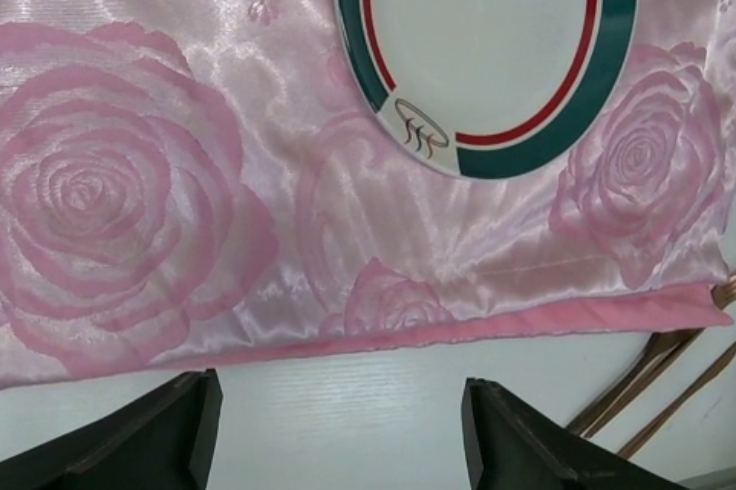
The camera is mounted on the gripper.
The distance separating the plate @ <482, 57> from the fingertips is 27 centimeters.
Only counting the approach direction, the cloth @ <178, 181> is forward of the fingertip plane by 16 centimeters.
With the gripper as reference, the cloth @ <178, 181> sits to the left.
